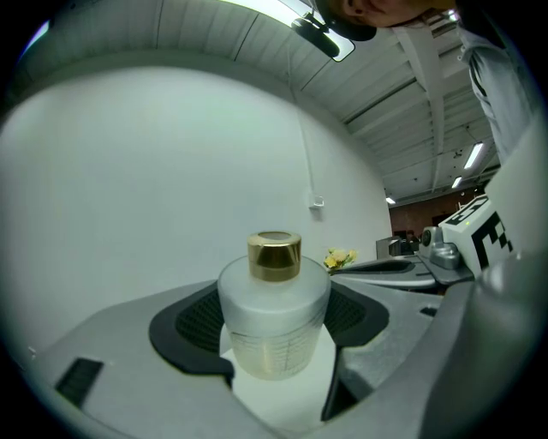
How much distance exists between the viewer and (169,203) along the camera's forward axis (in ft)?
1.02

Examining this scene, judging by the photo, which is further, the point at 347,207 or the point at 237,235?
the point at 347,207

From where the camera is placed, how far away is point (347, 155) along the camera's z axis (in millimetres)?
977

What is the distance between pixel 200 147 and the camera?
0.38 meters

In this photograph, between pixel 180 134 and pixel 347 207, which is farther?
pixel 347 207

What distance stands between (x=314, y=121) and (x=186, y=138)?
2.899 feet

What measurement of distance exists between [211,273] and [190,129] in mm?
499

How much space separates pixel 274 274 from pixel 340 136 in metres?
1.36

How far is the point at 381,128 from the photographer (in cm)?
98.2

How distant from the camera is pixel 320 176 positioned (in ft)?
2.30

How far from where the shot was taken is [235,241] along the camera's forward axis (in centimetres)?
39.7

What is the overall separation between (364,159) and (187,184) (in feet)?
5.48

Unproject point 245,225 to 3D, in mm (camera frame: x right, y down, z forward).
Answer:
(-96, 24, 424)

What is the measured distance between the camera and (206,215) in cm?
36.4

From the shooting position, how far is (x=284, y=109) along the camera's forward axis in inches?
25.72

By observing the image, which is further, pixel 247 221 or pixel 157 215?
pixel 247 221

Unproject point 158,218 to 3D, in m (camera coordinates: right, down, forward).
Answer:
(-0.321, -0.001, 0.290)

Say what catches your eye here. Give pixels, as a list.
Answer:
- small bottle (274, 321)
